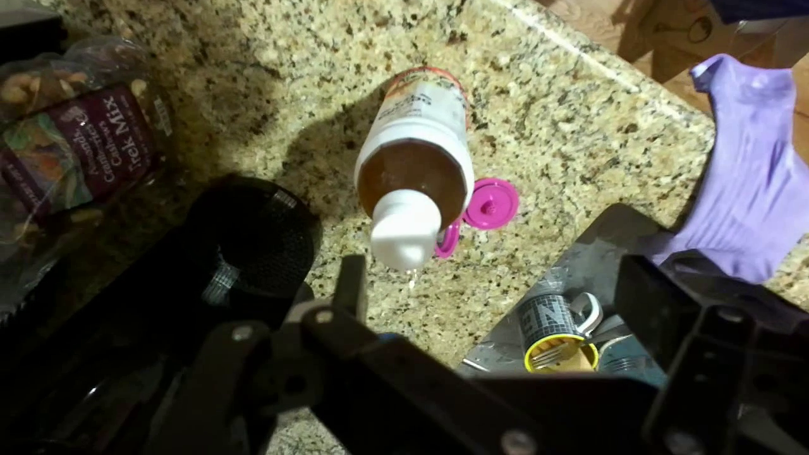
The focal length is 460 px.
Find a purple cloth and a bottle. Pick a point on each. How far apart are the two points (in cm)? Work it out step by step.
Purple cloth: at (758, 163), depth ≈ 38.0 cm
Bottle: at (414, 152), depth ≈ 21.8 cm
Offset across the image ≈ 28.4 cm
Depth offset = 38.0 − 21.8 = 16.2 cm
Distance = √(offset across the image² + depth offset²) = √(28.4² + 16.2²) = 32.7 cm
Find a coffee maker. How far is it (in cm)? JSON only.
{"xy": [252, 233], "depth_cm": 42.0}
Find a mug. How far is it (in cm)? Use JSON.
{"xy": [556, 329], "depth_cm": 60.9}
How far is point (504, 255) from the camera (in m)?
0.452
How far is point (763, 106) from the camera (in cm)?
39.0
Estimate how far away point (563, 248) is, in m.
0.441
